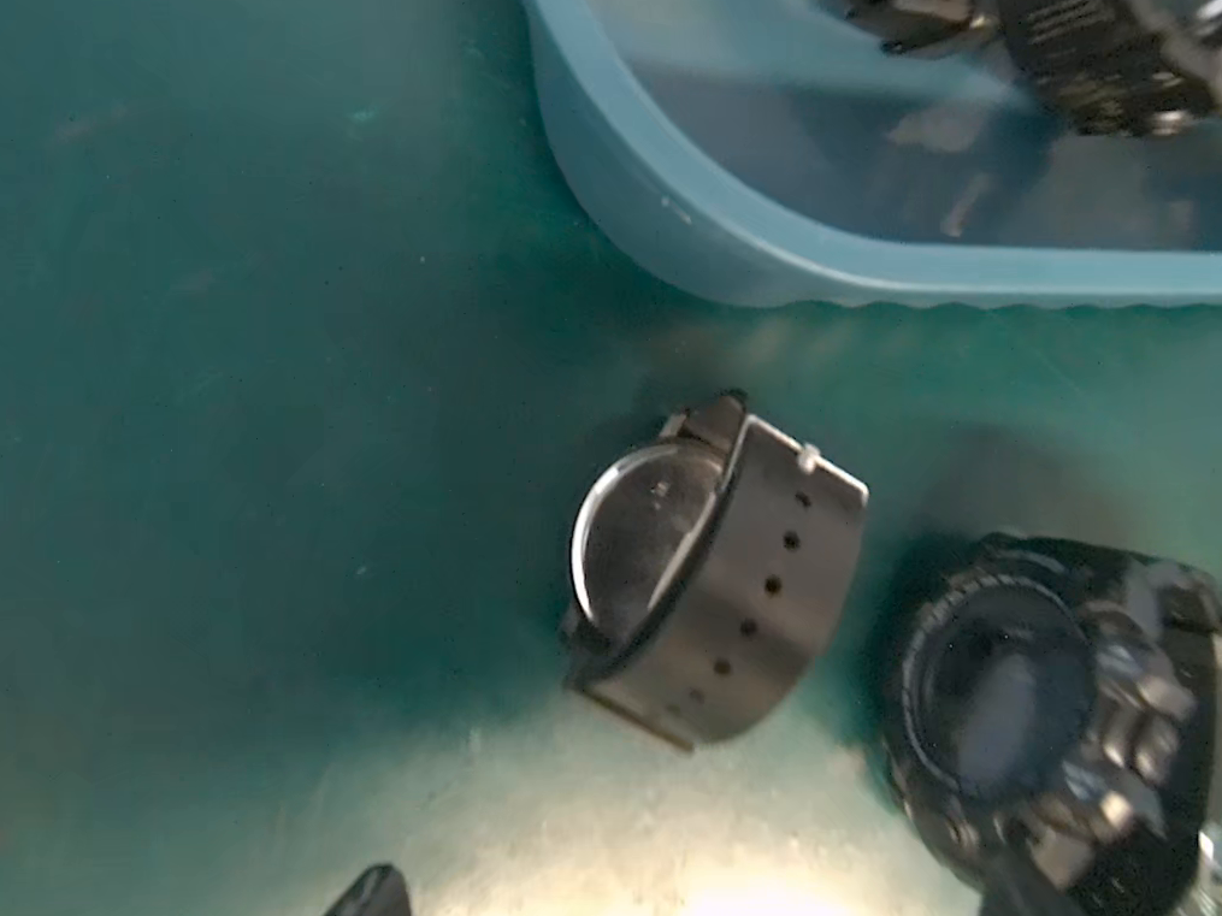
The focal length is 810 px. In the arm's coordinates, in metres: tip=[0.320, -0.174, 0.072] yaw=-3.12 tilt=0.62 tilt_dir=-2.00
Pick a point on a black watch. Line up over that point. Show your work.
Black watch: pixel (709, 575)
Spot straight below the gripper: (606, 705)
Offset right in the image ≈ 0.004 m
Offset up in the image ≈ 0.028 m
Image right, in the arm's axes = (cos(yaw), sin(yaw)) = (cos(-3.12), sin(-3.12)) = (-1.000, -0.022)
Image up, in the arm's axes = (-sin(yaw), cos(yaw)) = (0.022, -1.000)
Move = offset right × image right + offset up × image up = 0.004 × (-1.000, -0.022) + 0.028 × (0.022, -1.000) = (-0.003, -0.028) m
Target = tip + move = (0.320, -0.174) + (-0.003, -0.028) = (0.317, -0.202) m
Length of the move = √((-0.003)² + (-0.028)²) = 0.028 m
Lined up to begin with (within 0.02 m)? 0.028 ≥ 0.02, so no
